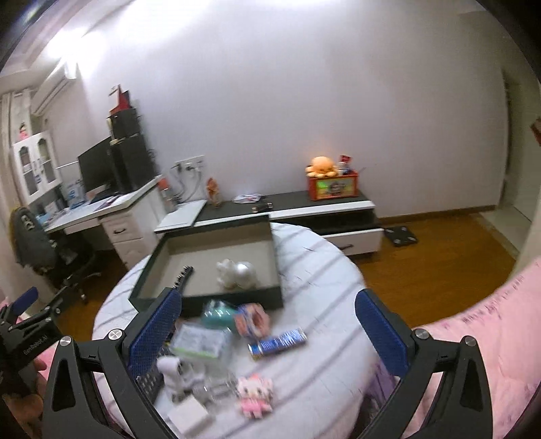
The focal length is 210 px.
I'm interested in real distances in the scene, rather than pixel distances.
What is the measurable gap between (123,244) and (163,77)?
49.15 inches

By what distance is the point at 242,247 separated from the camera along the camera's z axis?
48.9 centimetres

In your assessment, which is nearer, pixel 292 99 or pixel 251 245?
pixel 251 245

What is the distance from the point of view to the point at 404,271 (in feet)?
3.896

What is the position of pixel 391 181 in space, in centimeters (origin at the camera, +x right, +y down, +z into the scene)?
(104.2, -42.1, 148.3)

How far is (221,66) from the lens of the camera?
42.46 inches

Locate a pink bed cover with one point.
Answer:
(490,324)

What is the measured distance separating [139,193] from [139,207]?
98mm

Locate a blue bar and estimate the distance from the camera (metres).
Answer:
(277, 341), 0.258 metres

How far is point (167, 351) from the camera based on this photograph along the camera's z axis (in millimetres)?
260

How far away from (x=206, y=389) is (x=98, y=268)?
7.774 ft

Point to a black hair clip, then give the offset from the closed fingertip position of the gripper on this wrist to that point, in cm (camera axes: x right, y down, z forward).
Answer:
(183,275), offset (-17.7, 5.6, 27.9)

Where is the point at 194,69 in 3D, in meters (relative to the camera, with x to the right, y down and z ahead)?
(-0.509, -1.148, 1.074)

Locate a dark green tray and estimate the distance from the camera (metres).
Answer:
(159, 257), 0.452 metres

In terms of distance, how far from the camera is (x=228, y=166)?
1466mm

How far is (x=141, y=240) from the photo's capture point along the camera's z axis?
1.168 meters

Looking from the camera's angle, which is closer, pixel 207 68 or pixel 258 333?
pixel 258 333

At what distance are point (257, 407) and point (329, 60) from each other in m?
1.698

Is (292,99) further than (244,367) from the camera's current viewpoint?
Yes

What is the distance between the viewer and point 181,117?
126.0 centimetres

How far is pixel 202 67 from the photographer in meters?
1.071
